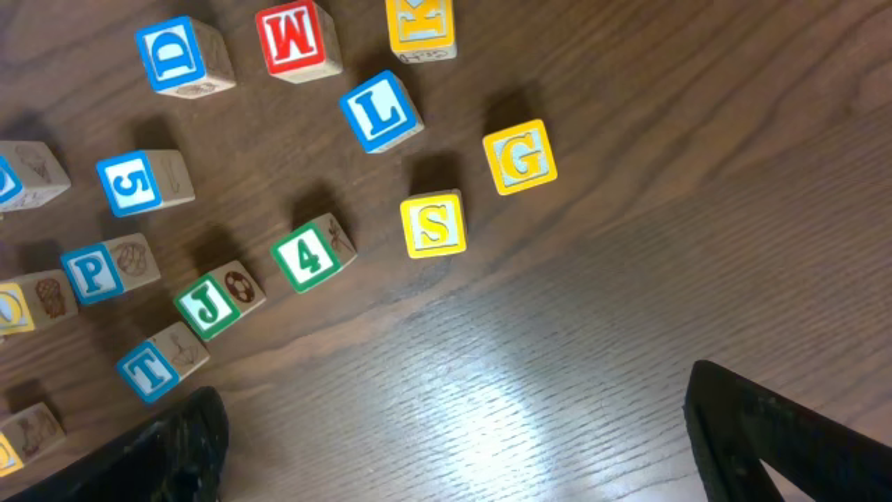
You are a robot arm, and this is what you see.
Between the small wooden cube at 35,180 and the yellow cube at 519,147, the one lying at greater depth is the small wooden cube.
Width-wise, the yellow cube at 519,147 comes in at 30 mm.
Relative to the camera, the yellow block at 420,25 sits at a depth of 210 mm.
